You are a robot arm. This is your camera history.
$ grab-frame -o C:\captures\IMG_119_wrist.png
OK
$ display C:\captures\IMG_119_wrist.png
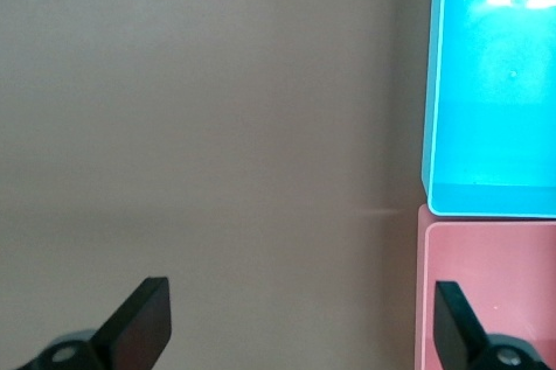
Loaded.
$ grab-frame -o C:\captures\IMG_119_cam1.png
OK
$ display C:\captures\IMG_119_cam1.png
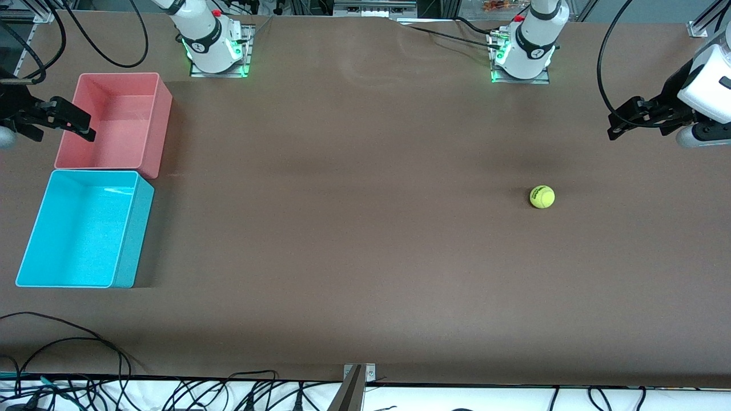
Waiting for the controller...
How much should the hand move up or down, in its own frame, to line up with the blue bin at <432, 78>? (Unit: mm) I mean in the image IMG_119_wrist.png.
Target offset 73 millimetres up.
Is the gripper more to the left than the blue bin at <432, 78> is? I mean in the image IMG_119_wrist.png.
yes
